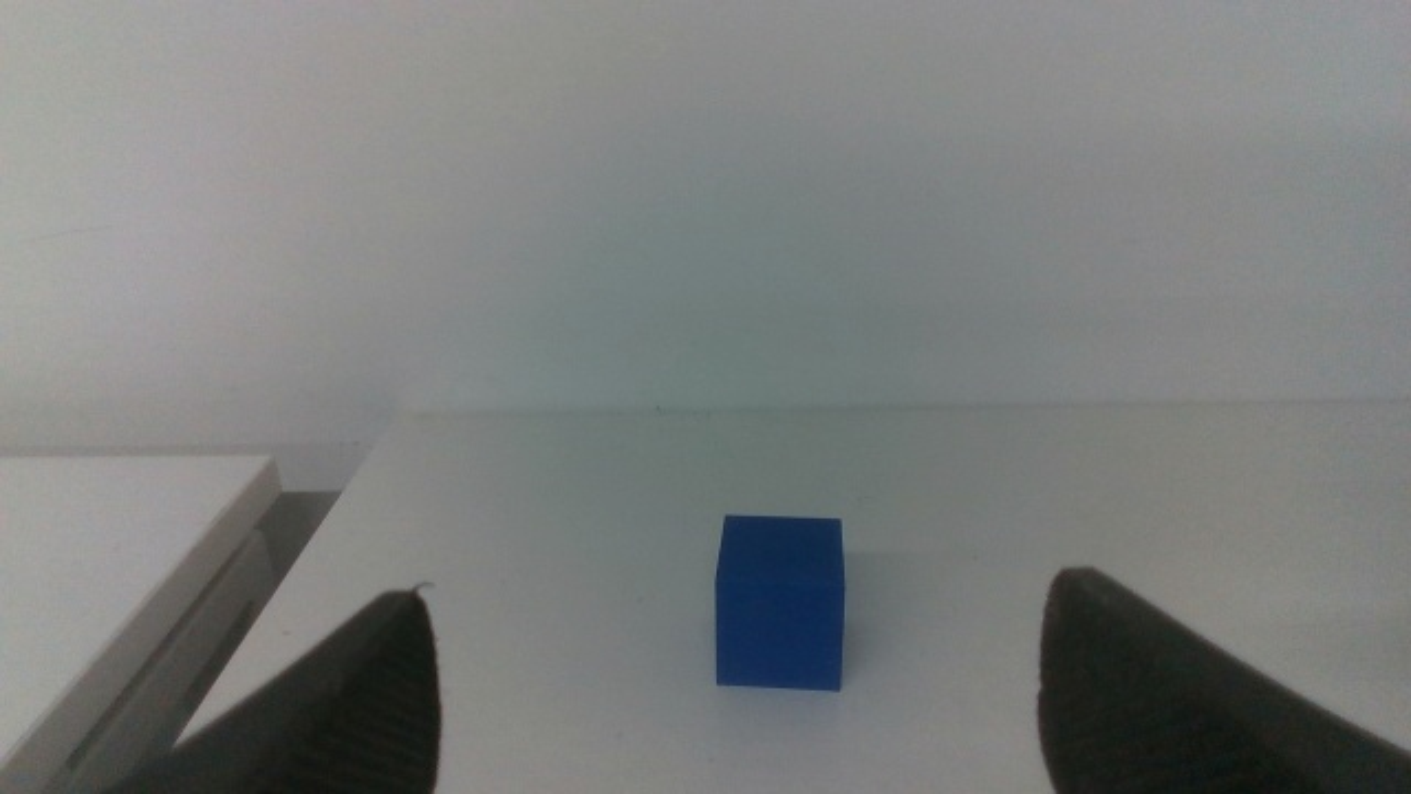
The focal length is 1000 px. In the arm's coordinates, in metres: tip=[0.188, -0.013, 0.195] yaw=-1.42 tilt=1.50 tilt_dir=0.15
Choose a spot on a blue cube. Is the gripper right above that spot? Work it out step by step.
Blue cube: pixel (781, 601)
Spot straight below the gripper: below the image
Offset right in the image ~ 0.029 m
Offset up in the image ~ 0.219 m
Image right, in the arm's axes = (cos(yaw), sin(yaw)) = (cos(-1.42), sin(-1.42)) = (0.150, -0.989)
Image up, in the arm's axes = (-sin(yaw), cos(yaw)) = (0.989, 0.150)
Move = offset right * image right + offset up * image up = 0.029 * (0.150, -0.989) + 0.219 * (0.989, 0.150) = (0.221, 0.004) m
New position = tip + move = (0.188, -0.013) + (0.221, 0.004) = (0.409, -0.009) m
Length of the move = sqrt(0.221**2 + 0.004**2) = 0.221 m
Lined up (within 0.02 m)? 0.221 >= 0.02, so no
